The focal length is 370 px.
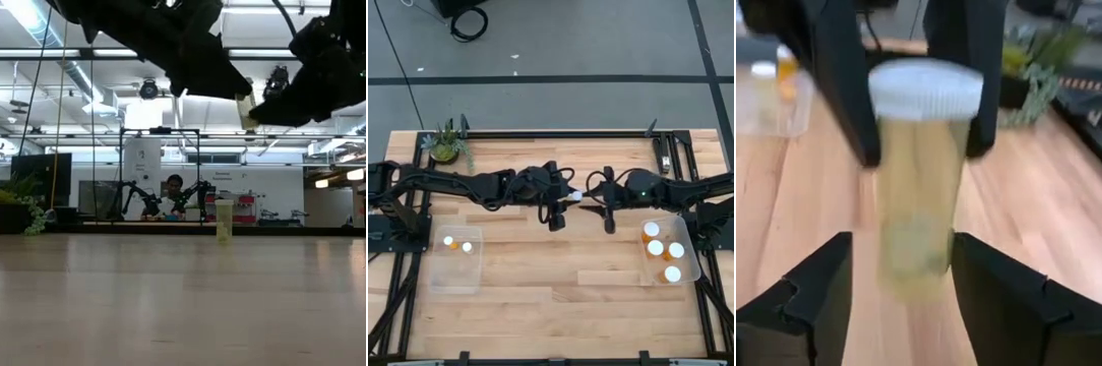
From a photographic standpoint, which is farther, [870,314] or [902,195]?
[870,314]

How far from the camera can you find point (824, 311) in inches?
2.56

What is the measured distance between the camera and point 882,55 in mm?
596

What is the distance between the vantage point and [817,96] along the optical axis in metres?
0.50

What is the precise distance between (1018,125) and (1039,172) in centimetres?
10.4

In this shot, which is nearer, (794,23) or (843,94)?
(843,94)

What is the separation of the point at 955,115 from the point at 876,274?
0.760ft

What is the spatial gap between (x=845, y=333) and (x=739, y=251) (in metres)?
0.23

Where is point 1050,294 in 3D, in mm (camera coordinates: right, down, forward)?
(24, 21, 72)

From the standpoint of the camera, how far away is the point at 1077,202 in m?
0.42

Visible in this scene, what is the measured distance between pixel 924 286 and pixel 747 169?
30.6 cm

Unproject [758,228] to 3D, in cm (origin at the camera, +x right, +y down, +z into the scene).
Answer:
(-13.8, 3.9, 30.3)

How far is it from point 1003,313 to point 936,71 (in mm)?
55

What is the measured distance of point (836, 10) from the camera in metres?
0.09

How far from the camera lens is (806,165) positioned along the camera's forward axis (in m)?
0.38

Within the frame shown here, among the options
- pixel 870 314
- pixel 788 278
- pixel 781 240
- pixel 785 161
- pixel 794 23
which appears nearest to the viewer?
pixel 788 278

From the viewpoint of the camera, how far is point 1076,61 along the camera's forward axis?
3.53 metres

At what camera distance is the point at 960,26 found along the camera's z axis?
108 mm

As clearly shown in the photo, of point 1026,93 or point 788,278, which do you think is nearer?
point 788,278

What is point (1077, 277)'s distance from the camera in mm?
339

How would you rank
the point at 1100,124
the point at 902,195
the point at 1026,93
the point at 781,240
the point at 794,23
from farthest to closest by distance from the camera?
the point at 1100,124 > the point at 1026,93 > the point at 781,240 > the point at 794,23 > the point at 902,195

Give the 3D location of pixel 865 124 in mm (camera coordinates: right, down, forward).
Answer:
(-13, -14, 89)

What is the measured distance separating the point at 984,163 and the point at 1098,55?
12.621ft
